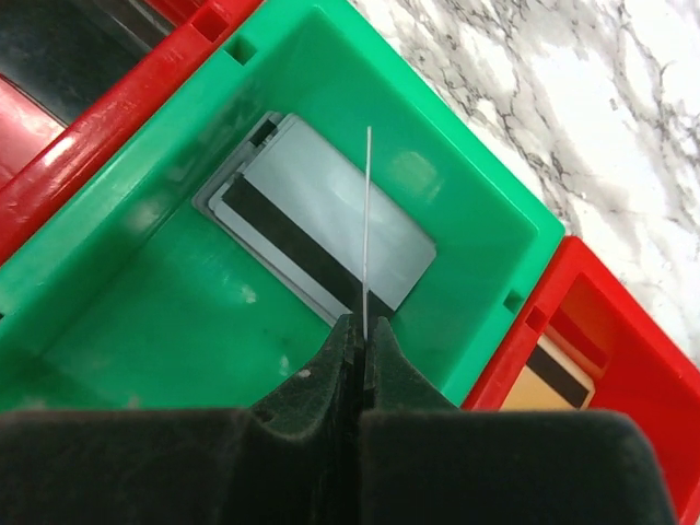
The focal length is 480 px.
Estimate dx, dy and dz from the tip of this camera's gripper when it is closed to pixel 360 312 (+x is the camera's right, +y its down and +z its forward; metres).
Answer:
(-0.001, 0.002, 0.056)

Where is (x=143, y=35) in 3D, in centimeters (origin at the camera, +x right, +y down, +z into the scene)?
(-8.0, -8.8, 19.0)

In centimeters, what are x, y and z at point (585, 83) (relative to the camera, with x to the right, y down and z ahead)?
(13.8, -10.5, 26.8)

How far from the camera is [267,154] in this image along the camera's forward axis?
19.3 centimetres

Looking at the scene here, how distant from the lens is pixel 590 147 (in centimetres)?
26.7

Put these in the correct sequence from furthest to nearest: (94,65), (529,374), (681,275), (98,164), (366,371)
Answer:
(681,275)
(529,374)
(94,65)
(98,164)
(366,371)

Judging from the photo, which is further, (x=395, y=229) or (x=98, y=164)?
(x=395, y=229)

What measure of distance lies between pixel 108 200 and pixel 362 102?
0.084 m

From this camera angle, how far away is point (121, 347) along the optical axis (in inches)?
7.37

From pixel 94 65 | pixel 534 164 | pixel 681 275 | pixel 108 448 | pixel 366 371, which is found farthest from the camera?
pixel 681 275

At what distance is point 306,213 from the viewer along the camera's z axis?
0.198 m

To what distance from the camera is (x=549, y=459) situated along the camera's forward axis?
0.030 meters

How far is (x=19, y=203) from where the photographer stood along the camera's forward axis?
0.369 ft

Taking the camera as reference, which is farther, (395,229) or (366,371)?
(395,229)

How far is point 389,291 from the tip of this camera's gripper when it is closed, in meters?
0.061

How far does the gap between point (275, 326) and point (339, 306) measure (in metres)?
0.029

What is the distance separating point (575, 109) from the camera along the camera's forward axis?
265 millimetres

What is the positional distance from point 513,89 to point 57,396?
252 mm

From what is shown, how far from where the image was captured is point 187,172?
15.2 cm

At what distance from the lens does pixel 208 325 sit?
197 mm

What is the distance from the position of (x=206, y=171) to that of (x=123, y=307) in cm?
6.2

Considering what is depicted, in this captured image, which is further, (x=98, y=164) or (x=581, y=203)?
(x=581, y=203)

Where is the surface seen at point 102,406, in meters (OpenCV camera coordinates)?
(-0.093, 0.054, 0.184)

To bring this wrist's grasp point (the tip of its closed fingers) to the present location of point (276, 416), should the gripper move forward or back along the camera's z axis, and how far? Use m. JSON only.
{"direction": "back", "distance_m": 0.074}

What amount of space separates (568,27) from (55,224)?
277mm

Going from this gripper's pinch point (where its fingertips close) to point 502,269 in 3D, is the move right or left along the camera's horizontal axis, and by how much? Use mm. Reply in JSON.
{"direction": "right", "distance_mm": 48}

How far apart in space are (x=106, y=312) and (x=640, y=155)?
0.982 feet
